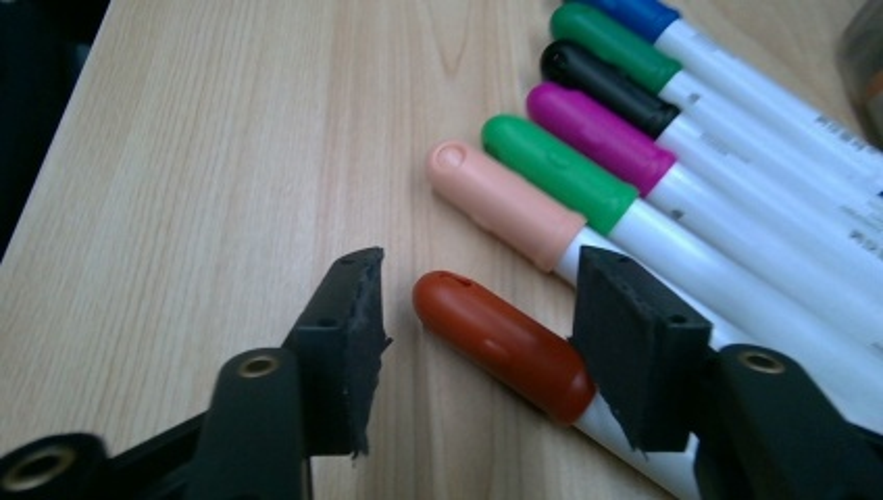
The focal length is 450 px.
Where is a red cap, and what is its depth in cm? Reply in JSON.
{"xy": [488, 330], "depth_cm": 10.6}
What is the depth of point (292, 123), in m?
0.145
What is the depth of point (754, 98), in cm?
14.1
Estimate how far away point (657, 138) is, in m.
0.134
